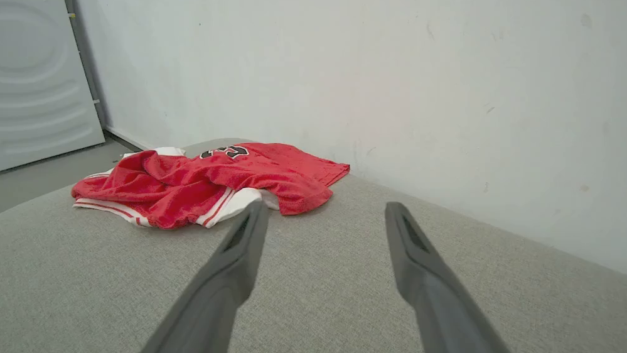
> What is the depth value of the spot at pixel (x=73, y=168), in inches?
56.2 in
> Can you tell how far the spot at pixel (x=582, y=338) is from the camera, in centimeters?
22.3 cm
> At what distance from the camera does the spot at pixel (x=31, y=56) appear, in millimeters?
1333 mm
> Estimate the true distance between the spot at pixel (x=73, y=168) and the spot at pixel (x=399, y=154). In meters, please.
1.502 m
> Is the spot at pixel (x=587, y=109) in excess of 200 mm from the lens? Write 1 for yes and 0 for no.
1
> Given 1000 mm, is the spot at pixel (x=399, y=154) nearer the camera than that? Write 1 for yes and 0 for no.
1
